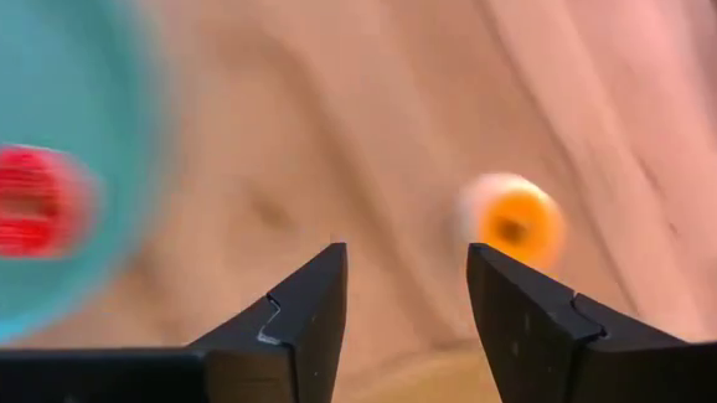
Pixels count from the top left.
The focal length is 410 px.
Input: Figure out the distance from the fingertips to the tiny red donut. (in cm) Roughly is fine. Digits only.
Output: 17
